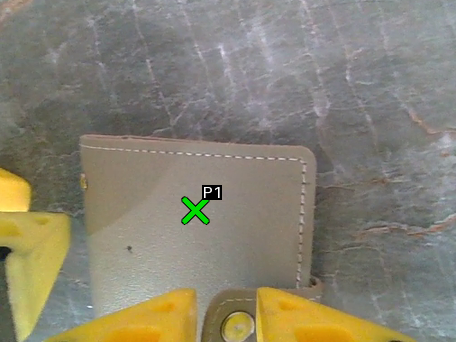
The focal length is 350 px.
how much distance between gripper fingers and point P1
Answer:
2.9 centimeters
